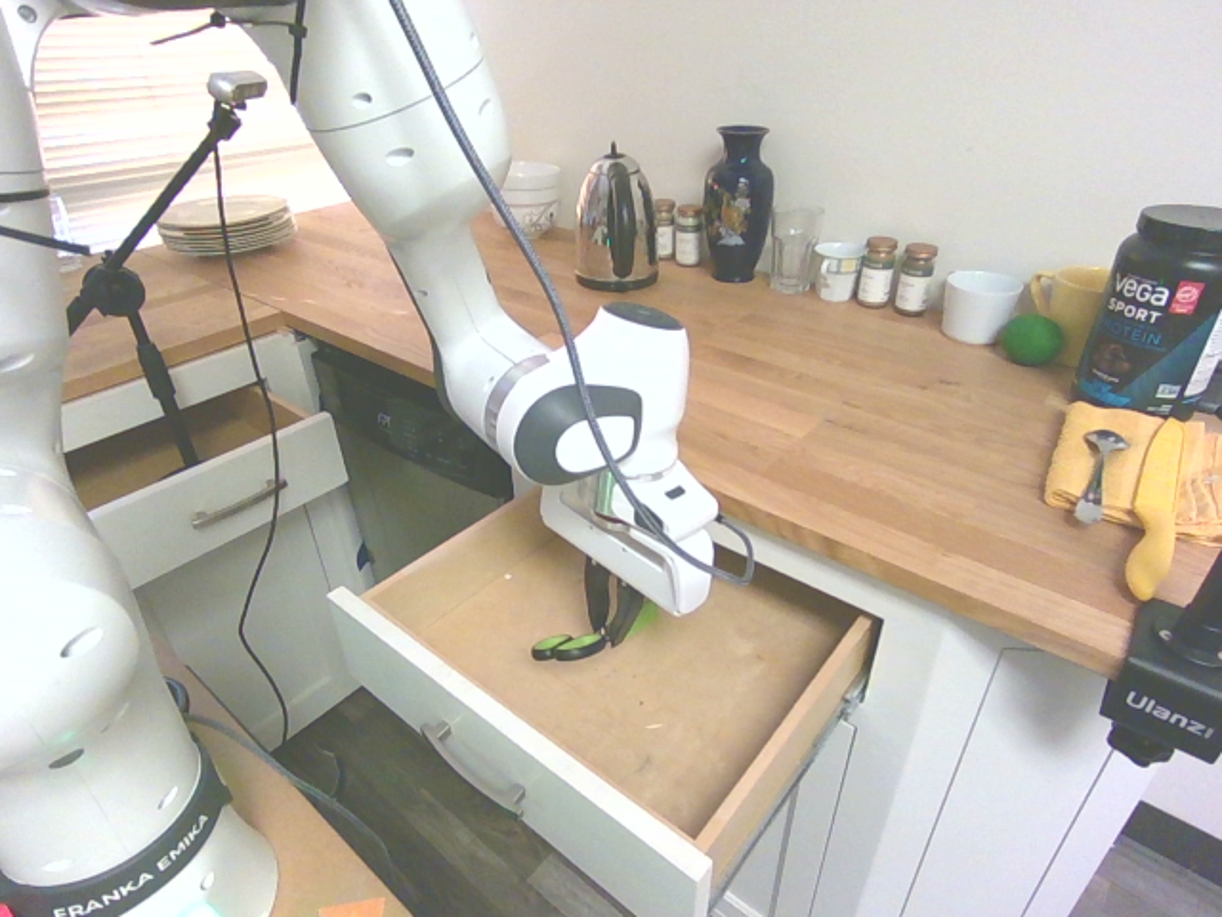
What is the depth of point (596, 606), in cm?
75.0
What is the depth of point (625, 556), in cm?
68.1
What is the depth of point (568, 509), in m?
0.725
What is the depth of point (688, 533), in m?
0.618
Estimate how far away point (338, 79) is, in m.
0.363
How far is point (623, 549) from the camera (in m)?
0.680
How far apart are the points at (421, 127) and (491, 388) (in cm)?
22.2
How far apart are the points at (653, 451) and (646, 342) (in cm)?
9.9
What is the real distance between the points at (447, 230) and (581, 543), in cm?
36.6
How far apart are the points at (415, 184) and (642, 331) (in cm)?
22.0
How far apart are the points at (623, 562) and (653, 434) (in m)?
0.142
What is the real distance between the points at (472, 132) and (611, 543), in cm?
39.6
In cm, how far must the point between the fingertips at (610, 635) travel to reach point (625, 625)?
3.6
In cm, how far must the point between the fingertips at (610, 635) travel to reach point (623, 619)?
4.9
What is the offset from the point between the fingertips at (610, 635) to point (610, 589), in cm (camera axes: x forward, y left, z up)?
-1.9, 0.0, 5.1
